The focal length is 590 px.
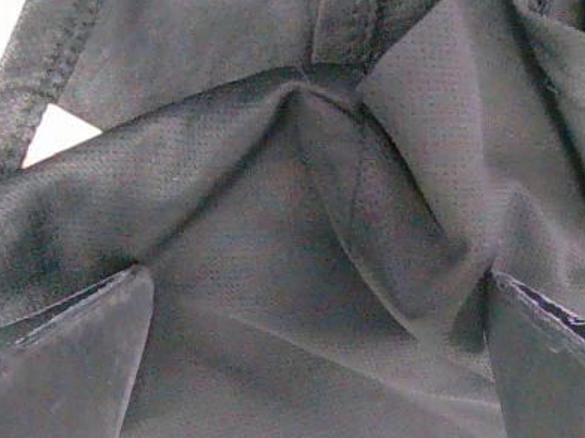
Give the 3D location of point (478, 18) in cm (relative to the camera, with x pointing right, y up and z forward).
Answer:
(4.2, 4.6, 13.0)

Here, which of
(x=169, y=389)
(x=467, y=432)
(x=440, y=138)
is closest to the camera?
(x=440, y=138)

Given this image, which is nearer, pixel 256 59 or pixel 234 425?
pixel 256 59

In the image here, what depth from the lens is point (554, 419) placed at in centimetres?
9.7

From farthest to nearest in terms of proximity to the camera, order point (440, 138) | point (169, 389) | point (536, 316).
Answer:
point (169, 389) > point (440, 138) > point (536, 316)

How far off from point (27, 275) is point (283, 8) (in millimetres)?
85

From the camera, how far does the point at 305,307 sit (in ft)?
0.51

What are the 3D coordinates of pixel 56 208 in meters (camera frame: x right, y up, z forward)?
(-0.053, 0.002, 0.135)

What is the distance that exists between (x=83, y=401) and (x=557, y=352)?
88mm

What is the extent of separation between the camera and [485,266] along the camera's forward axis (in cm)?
14.2

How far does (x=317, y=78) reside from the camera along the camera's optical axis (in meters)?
0.14

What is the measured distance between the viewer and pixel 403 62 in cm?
12.6

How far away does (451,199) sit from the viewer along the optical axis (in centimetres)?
13.5

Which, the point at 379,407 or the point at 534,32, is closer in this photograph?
the point at 534,32

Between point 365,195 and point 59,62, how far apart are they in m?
0.07

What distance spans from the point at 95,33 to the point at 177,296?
6.5 cm

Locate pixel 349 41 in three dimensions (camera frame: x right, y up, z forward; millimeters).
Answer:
(13, 41, 135)

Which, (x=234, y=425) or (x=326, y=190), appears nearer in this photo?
(x=326, y=190)

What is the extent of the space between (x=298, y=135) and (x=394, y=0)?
0.125ft

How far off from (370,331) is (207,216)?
0.174ft

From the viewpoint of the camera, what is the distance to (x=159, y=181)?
135mm

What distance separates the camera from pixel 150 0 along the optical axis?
0.13 metres

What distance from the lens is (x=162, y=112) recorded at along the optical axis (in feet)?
0.44
